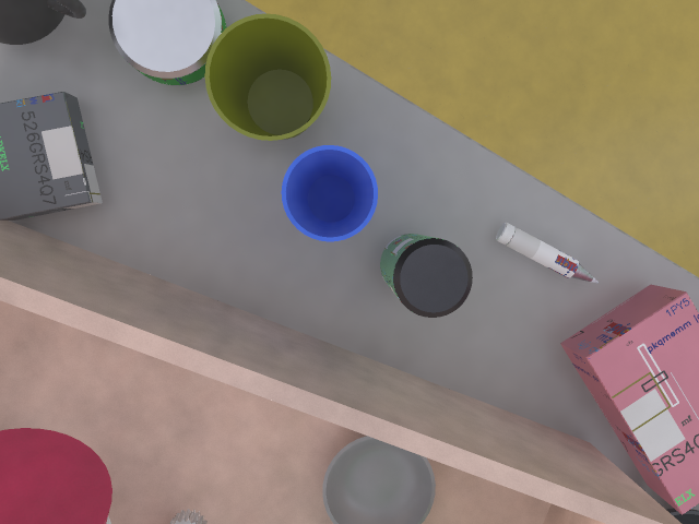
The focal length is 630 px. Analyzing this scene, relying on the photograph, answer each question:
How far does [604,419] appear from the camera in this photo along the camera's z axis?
0.559m

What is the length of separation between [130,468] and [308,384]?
245 millimetres

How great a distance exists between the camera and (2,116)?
1.656 ft

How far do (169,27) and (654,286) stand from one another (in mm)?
455

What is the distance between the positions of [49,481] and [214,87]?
272 millimetres

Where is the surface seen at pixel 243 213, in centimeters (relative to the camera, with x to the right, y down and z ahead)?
(-8.9, -4.1, 54.0)

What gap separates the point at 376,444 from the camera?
0.546 m

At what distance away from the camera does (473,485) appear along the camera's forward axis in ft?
1.829

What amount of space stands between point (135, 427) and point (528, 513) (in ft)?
1.153

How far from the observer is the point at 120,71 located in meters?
0.531

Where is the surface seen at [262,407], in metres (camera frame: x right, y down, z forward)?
(-0.074, 0.125, 0.549)

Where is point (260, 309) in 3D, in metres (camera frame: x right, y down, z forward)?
(-0.076, 0.041, 0.546)

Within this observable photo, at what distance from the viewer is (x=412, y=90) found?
134.1cm

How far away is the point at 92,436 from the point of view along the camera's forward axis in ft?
1.796

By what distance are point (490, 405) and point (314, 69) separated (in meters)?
0.320

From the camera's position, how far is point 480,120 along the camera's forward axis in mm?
1348

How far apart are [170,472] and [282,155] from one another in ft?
0.938

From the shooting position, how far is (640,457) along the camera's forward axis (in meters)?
0.524
